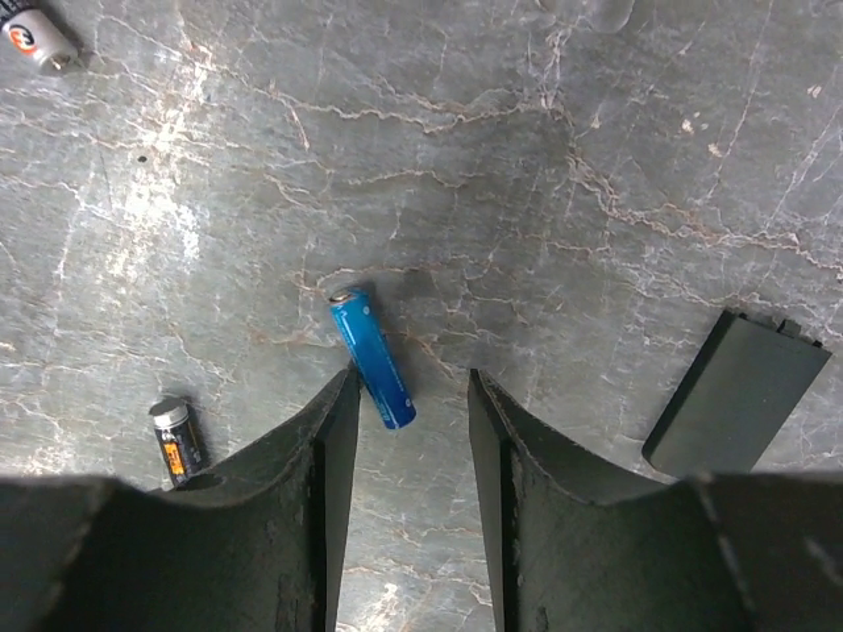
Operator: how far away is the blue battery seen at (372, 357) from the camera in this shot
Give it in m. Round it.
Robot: About 0.14 metres.
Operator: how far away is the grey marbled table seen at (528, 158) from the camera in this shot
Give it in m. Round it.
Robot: About 0.14 metres.
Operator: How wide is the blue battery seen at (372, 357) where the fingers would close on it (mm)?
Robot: About 10 millimetres.
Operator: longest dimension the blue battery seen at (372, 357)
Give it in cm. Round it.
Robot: About 4 centimetres.
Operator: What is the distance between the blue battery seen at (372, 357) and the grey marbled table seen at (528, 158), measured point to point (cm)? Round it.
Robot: About 7 centimetres.
